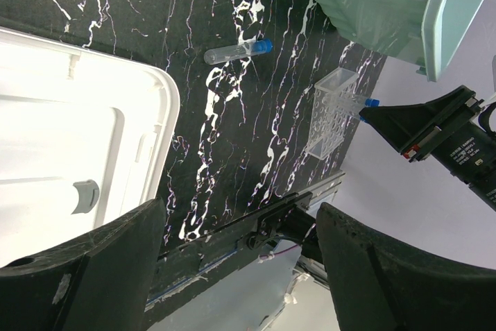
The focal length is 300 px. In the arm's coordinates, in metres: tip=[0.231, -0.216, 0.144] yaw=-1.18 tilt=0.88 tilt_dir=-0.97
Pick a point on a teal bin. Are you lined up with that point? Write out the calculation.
Teal bin: at (411, 28)
Where the gripper would land if it went straight down: (105, 117)
Offset right in the image ≈ 0.221 m
Offset up in the image ≈ 0.035 m
Image right, in the arm's axes = (cos(yaw), sin(yaw)) = (cos(-1.18), sin(-1.18)) = (0.381, -0.925)
Image up, in the arm's axes = (-sin(yaw), cos(yaw)) = (0.925, 0.381)
Move = offset right × image right + offset up × image up = 0.221 × (0.381, -0.925) + 0.035 × (0.925, 0.381) = (0.117, -0.191) m
New position = tip + move = (0.231, -0.216) + (0.117, -0.191) = (0.348, -0.407) m
Distance to move = √(0.117² + (-0.191)²) = 0.224 m
Lined up (within 0.02 m)? 0.224 ≥ 0.02, so no
